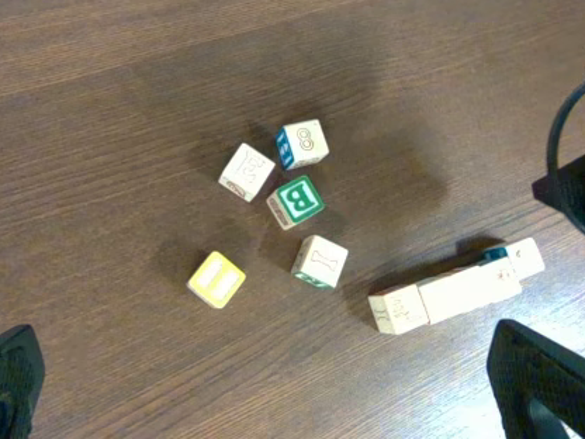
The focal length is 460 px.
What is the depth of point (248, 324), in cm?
34.8
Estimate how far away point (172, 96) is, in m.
0.38
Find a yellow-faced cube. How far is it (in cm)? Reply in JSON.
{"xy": [218, 277], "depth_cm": 32.2}
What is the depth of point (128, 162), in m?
0.36
